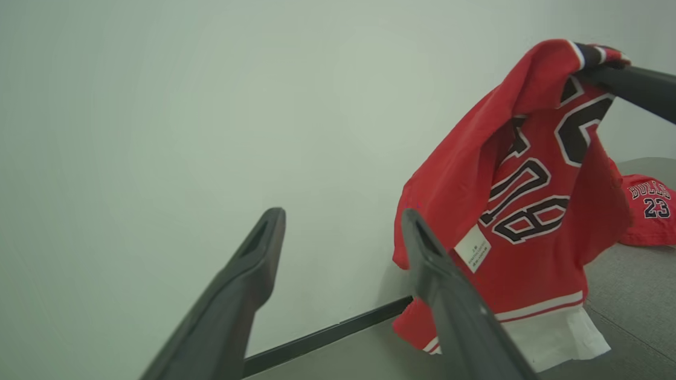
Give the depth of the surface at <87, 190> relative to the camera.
It's 0.384 m away.

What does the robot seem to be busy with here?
It seems to be handling a piece of clothing, holding it up by one end.

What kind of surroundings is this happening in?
It is in front of a plain, pale wall with a dark strip along its base, beside a grey surface.

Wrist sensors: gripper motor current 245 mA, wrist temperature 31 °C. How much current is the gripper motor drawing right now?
The gripper motor is drawing 245 mA.

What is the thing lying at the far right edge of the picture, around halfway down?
A red Bulls garment with the number 23

